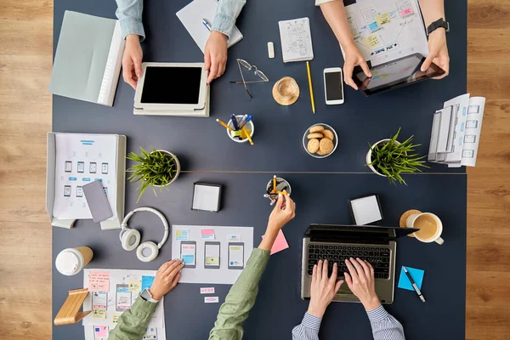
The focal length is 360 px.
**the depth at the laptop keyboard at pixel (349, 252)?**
about 125 centimeters

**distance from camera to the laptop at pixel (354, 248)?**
about 124 centimeters

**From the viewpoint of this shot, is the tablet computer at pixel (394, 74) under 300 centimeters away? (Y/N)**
Y

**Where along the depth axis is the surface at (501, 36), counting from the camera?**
about 182 centimeters

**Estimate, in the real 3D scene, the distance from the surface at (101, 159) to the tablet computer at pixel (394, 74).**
about 107 centimeters

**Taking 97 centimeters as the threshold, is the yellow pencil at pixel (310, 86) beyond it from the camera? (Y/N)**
Y

